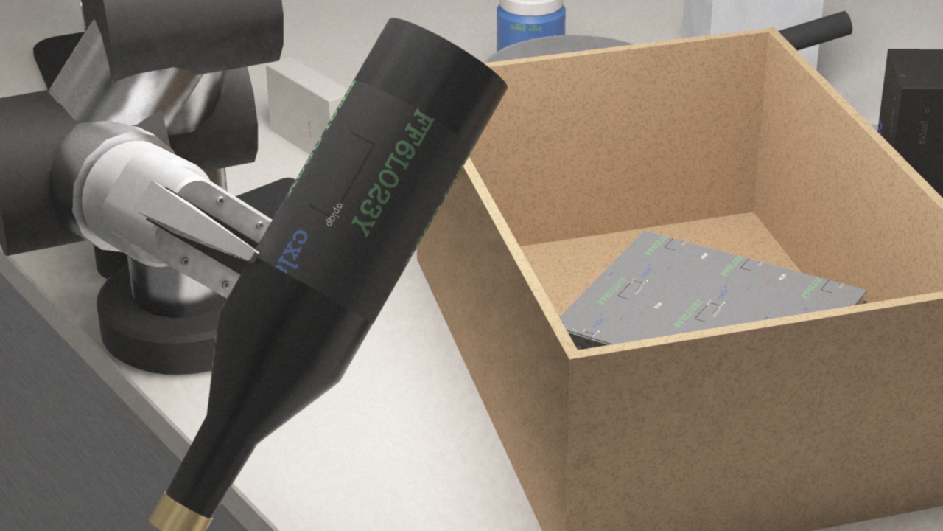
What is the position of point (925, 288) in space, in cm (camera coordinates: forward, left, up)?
(124.7, -31.4, -1.6)

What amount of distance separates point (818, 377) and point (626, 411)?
0.13 m

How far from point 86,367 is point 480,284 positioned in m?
1.55

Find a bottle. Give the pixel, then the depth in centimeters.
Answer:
[334, 252], 95.1 centimeters

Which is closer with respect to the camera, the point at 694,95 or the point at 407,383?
the point at 407,383

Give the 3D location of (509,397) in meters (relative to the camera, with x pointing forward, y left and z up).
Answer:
(1.229, -0.026, -0.090)

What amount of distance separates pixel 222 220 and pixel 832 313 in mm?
373

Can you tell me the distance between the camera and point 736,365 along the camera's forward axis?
1.10m

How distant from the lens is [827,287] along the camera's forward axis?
1241 millimetres

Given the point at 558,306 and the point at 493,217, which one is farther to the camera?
the point at 558,306

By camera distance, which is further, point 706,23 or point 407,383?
point 706,23

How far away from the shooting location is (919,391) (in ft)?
3.77

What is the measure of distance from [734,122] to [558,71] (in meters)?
0.17

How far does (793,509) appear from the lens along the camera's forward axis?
117.5 centimetres

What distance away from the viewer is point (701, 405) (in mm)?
1109

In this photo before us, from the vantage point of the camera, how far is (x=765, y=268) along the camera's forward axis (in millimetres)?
1270

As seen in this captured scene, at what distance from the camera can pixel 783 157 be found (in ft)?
4.78

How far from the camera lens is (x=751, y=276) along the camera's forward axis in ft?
4.15
